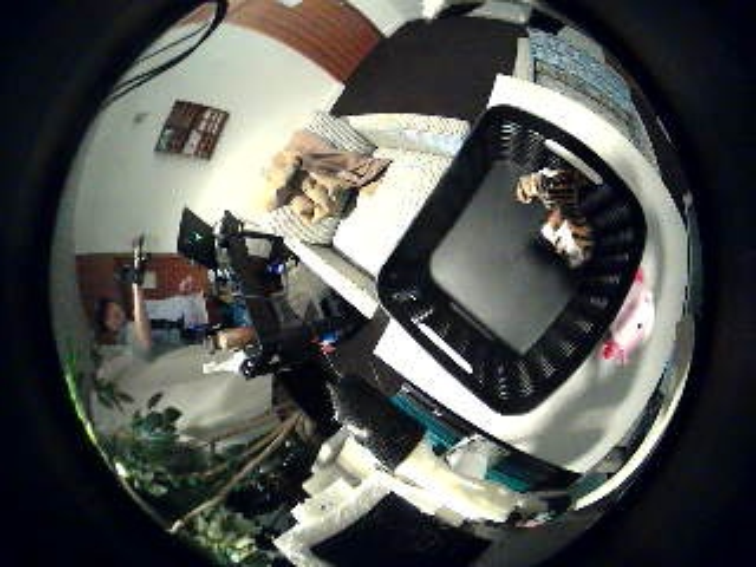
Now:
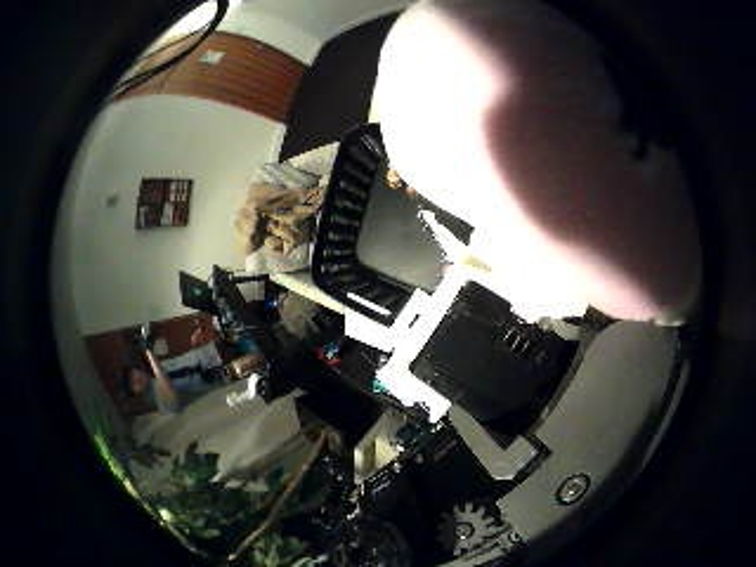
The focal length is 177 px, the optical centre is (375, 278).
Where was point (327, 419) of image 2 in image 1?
[301, 403]
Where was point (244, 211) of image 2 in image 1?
[279, 159]
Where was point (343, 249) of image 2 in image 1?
[421, 253]
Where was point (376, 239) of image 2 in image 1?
[462, 253]
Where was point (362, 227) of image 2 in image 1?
[450, 230]
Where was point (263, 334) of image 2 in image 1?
[262, 308]
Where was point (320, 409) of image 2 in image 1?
[296, 390]
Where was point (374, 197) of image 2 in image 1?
[477, 197]
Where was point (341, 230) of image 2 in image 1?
[432, 228]
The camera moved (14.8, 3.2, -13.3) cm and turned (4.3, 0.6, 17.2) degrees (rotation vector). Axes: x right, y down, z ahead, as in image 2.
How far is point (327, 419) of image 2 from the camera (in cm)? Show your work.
Match in image 1: (301, 403)
Lens distortion: too large to triangulate
Estimated depth ≈ 116.0 cm
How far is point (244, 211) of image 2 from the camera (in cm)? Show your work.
Match in image 1: (279, 159)
Lens distortion: too large to triangulate
Estimated depth ≈ 76.0 cm
